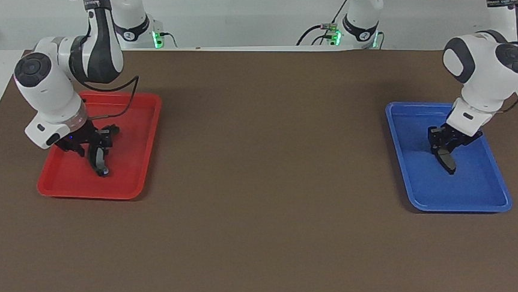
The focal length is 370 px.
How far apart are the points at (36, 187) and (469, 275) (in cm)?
104.9
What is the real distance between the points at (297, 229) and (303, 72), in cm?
52.3
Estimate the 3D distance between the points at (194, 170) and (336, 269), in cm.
42.6
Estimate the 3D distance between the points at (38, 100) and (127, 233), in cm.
36.9
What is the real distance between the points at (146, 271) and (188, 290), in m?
0.106
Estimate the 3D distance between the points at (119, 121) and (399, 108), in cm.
81.8
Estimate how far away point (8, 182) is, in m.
0.947
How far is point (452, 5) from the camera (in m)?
1.902
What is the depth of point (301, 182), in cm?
96.6
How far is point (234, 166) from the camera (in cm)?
99.0
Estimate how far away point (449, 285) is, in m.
0.824
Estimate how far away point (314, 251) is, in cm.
86.2
